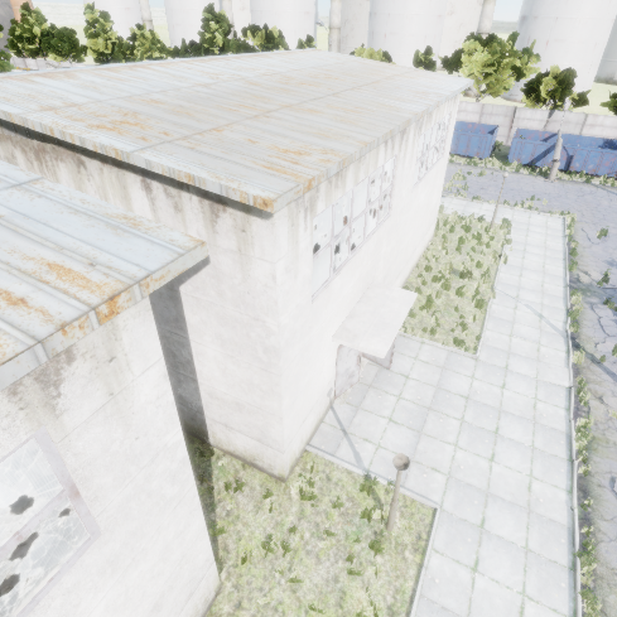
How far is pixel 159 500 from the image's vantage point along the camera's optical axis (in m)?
6.07

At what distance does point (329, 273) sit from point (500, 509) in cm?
735

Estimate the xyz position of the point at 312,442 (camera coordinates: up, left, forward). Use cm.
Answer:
(-382, -14, 1200)

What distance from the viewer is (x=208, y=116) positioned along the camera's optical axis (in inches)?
334

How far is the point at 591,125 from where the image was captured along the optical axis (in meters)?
35.2

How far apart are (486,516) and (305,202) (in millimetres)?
8900

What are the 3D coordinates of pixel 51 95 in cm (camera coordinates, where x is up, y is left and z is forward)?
(454, 545, 846)

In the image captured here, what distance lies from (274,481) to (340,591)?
292cm

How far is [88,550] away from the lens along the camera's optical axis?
5132mm

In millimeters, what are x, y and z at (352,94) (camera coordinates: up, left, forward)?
(6733, -1393, 12107)

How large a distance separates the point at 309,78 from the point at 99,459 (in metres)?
13.1

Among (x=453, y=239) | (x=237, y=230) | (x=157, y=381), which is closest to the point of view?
(x=157, y=381)

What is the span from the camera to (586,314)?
16822 mm

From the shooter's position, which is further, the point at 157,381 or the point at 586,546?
the point at 586,546

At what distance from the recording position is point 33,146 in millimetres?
8536

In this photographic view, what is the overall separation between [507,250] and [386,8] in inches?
2425

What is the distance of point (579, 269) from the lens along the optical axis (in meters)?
19.8

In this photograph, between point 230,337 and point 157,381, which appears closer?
point 157,381

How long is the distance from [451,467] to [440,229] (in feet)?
50.8

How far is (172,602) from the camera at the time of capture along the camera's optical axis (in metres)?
7.35

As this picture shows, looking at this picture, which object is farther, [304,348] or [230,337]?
[304,348]

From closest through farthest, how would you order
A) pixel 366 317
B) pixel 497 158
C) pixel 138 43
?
pixel 366 317 < pixel 497 158 < pixel 138 43

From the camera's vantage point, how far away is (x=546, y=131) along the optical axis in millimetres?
34760
